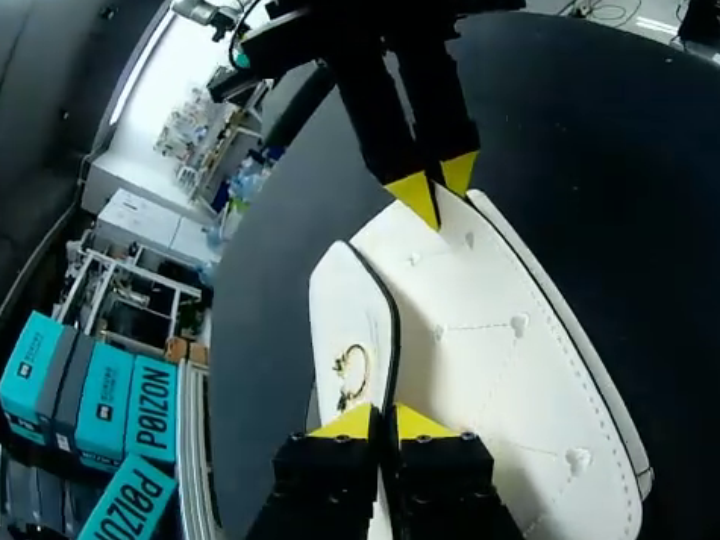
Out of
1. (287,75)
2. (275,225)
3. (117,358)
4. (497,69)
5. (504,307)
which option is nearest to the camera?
(504,307)

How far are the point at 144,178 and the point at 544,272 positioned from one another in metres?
5.198

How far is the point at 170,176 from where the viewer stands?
167.09 inches

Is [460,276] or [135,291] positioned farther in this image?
[135,291]

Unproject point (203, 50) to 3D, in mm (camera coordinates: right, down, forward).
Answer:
(-2226, -3093, 3324)

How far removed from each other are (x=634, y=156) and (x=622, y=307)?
0.283 feet

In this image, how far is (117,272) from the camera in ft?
9.555

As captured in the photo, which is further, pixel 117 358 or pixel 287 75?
pixel 287 75

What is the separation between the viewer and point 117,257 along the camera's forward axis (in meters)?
3.125

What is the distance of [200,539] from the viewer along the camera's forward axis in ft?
1.600

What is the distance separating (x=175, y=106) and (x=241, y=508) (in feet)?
16.535

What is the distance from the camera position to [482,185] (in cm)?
20.1

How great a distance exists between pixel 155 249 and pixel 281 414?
3.917m

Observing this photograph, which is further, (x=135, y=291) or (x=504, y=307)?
(x=135, y=291)

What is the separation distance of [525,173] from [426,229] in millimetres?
79

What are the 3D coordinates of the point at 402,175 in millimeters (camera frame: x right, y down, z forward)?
(19, -44, 144)

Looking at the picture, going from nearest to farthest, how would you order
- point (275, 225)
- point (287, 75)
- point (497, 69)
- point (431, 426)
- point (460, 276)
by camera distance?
point (431, 426) < point (460, 276) < point (497, 69) < point (275, 225) < point (287, 75)

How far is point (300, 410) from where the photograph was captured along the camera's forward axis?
26.9 centimetres

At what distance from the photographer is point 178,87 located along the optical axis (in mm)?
3527

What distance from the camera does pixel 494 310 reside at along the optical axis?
0.118 metres

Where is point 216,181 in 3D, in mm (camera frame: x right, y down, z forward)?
(-2139, -1335, 4307)

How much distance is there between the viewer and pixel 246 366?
40.3 centimetres

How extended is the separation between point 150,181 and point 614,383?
5225 millimetres
